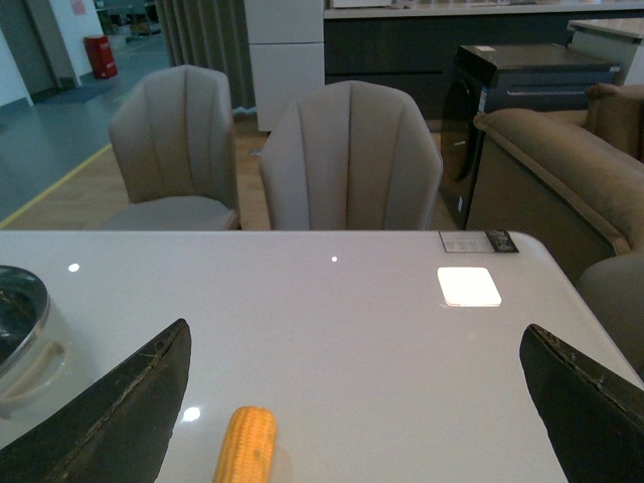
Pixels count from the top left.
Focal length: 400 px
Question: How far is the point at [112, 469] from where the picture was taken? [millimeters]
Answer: 69 mm

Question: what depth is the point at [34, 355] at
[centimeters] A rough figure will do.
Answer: 38 cm

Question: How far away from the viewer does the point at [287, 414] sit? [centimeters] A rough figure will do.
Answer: 46 cm

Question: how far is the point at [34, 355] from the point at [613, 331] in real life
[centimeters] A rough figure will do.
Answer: 74 cm

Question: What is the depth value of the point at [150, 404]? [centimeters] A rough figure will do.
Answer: 8 cm

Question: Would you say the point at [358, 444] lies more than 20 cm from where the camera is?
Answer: yes

